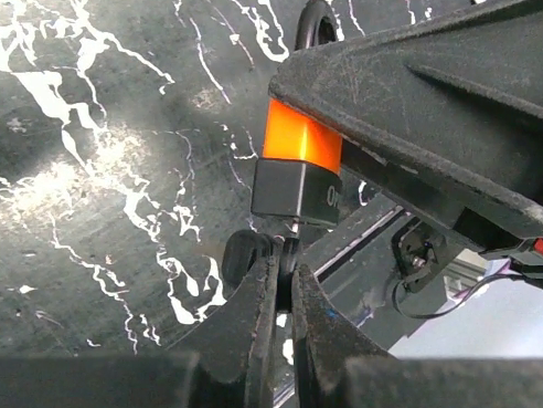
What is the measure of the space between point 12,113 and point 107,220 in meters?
0.074

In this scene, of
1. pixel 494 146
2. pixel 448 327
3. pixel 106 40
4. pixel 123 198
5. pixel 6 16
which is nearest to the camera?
pixel 494 146

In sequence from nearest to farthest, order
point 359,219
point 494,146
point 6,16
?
point 494,146
point 6,16
point 359,219

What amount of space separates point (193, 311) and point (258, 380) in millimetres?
265

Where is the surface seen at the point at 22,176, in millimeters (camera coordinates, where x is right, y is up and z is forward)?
(-127, 14, 249)

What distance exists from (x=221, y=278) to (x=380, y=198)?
157mm

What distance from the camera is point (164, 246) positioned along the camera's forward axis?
30.2 cm

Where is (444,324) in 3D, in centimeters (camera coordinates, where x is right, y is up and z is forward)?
(18.6, -13.0, 50.2)

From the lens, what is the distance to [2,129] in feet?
0.785

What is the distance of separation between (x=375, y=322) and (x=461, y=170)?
1.147 feet

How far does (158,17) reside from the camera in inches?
10.55

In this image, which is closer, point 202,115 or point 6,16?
point 6,16

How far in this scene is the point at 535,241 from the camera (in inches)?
4.87

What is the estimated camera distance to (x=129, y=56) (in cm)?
26.5

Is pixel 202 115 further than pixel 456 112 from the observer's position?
Yes

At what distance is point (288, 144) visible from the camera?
0.133 meters

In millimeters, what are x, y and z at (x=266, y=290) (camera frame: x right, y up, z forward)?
(-1, -21, 116)

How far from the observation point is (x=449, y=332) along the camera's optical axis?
51.1 cm

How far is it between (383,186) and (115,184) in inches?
6.61

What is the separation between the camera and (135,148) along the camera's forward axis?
27.7cm

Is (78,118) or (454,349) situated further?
(454,349)

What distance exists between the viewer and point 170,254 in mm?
305
